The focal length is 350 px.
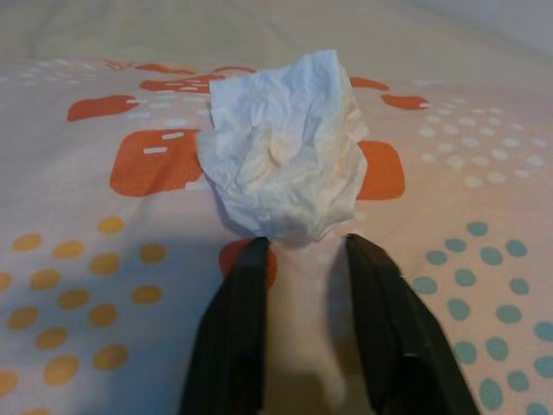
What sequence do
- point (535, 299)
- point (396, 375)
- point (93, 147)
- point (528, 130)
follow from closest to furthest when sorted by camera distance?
point (396, 375)
point (535, 299)
point (93, 147)
point (528, 130)

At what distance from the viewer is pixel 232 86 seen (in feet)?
0.44

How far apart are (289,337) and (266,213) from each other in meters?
0.04

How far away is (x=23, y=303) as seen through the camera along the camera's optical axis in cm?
8.7

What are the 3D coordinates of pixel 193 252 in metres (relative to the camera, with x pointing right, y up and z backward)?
(-0.024, -0.014, -0.099)

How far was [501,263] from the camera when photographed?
10.4 centimetres

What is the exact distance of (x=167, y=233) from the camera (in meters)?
0.10

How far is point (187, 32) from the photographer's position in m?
0.43

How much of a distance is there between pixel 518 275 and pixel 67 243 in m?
0.13

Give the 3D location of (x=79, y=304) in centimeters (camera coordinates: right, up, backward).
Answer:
(-5.0, -2.5, -8.8)

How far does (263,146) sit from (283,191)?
1.8cm

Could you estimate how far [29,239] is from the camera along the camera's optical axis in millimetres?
97

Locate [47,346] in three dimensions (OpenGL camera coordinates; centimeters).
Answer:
(-5.4, -3.3, -8.2)

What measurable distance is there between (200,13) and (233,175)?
43.4cm

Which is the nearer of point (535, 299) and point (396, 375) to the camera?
point (396, 375)

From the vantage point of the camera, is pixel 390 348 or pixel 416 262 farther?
pixel 416 262

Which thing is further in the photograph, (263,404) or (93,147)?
(93,147)

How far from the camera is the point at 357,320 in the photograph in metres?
0.09

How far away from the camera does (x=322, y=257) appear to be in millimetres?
107

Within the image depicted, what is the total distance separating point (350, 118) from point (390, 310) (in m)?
0.08

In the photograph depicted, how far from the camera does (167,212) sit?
104 mm

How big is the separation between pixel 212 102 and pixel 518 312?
0.391 ft

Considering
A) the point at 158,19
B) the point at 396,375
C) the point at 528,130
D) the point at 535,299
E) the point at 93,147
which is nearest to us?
the point at 396,375
